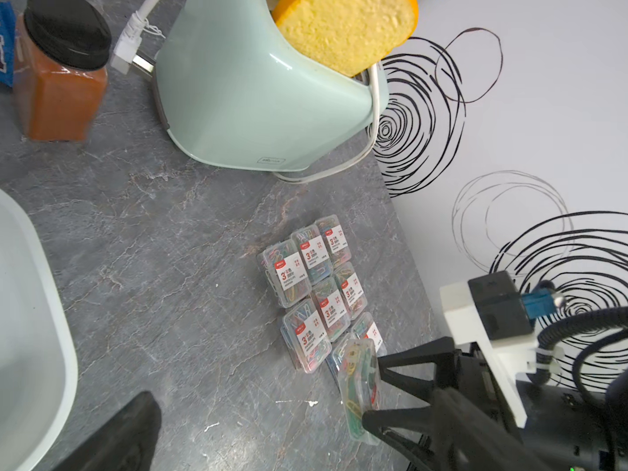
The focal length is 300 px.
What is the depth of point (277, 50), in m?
0.228
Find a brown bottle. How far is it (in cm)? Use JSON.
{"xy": [62, 50], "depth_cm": 17.7}
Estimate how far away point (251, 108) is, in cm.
26.6
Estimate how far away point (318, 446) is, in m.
0.352
